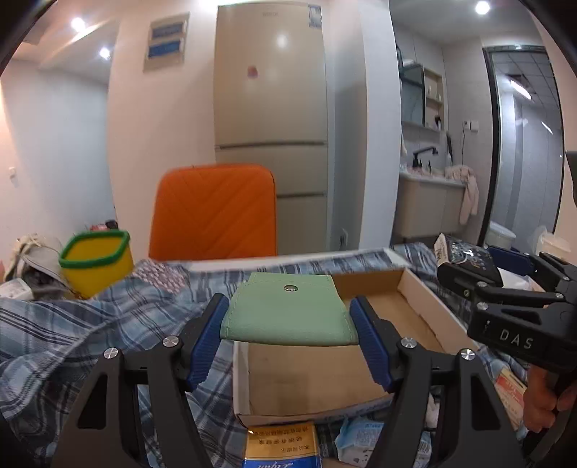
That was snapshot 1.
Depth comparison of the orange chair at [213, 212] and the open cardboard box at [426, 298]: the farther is the orange chair.
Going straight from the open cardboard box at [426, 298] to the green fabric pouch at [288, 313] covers 23 cm.
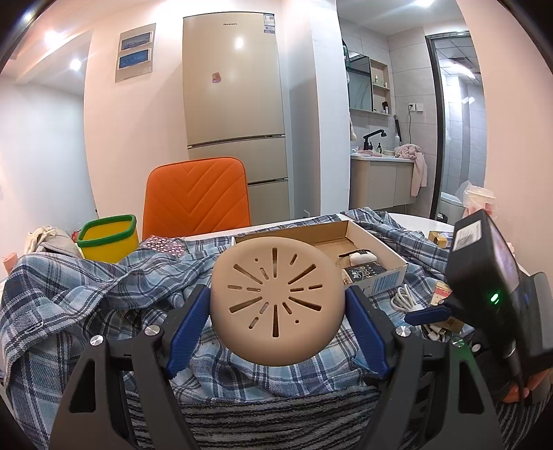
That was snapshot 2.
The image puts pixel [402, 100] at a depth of 161 cm.
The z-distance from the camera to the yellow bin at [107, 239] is 30 cm.
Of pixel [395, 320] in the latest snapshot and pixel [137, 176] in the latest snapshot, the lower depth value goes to pixel [395, 320] in the latest snapshot.
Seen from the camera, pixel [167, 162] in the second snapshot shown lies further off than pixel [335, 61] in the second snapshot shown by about 33 cm.
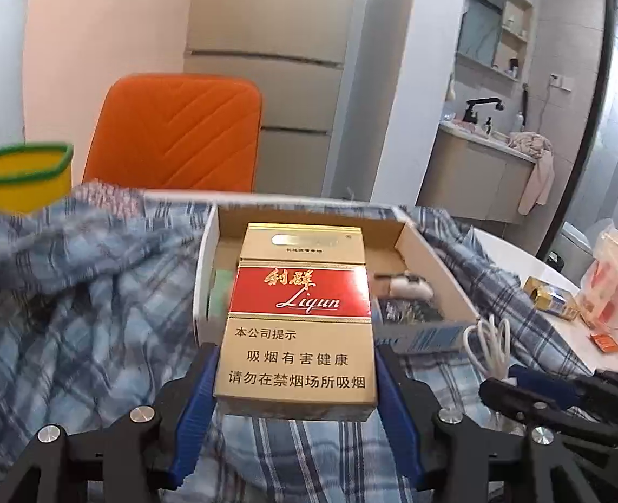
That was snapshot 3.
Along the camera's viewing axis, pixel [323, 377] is 11 cm out.
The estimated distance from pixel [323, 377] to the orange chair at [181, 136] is 54 cm.
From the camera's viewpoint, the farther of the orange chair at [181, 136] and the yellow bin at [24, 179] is the orange chair.
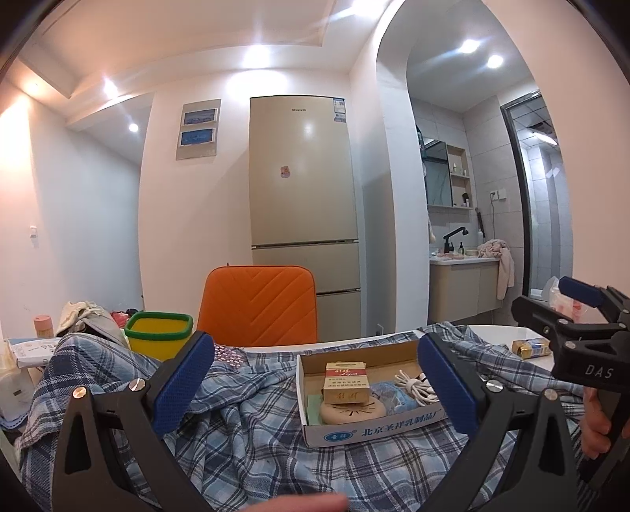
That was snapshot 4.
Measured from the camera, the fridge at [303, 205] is 114 cm away.
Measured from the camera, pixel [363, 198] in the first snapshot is 121 cm away.
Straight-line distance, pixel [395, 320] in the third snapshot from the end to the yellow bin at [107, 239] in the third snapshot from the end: 48 cm.
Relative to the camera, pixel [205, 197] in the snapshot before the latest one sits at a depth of 49 cm.
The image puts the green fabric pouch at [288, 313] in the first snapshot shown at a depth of 11 cm.
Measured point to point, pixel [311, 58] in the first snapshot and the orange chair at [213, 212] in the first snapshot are 89 cm apart.
